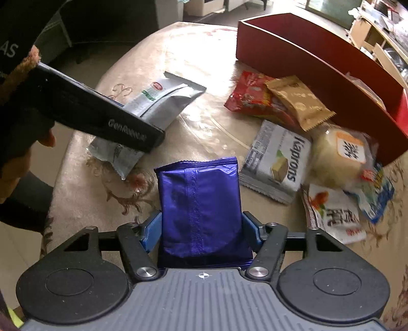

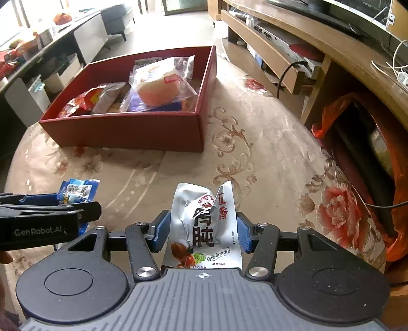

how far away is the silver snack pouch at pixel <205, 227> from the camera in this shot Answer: About 129mm.
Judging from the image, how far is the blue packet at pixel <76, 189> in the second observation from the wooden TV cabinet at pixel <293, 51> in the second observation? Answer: About 453mm.
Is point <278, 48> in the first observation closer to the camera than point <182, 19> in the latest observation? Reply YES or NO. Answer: YES.
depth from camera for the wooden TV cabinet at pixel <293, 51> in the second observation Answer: About 313mm.
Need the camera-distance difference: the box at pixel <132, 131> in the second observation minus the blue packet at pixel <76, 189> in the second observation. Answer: About 53mm.
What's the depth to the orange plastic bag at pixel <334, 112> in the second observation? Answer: About 298mm.
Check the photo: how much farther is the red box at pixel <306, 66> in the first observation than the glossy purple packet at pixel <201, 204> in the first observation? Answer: About 48mm.
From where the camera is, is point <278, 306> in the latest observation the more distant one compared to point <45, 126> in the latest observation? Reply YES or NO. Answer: NO.
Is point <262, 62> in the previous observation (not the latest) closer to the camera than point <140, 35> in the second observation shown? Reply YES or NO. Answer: YES.
